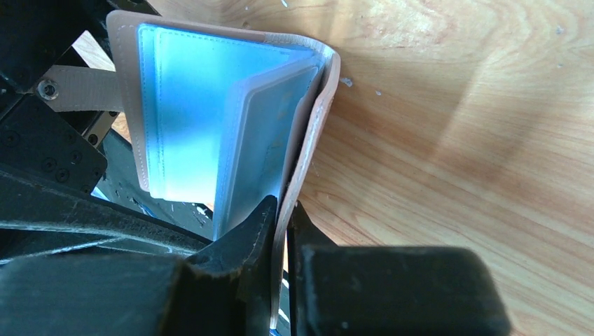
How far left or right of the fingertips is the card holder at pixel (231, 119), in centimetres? left by 1.6 centimetres
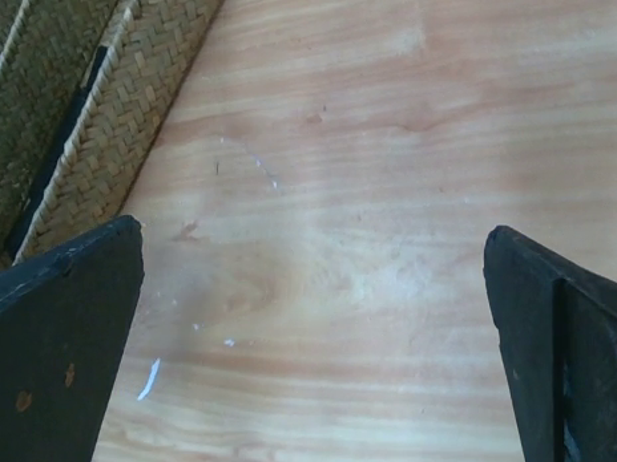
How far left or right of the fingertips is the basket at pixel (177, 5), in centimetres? left by 8.2 centimetres
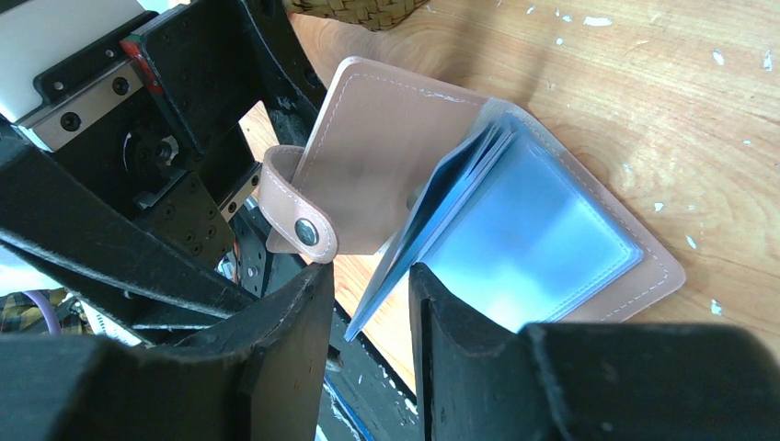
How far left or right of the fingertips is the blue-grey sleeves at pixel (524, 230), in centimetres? right by 6.2 centimetres
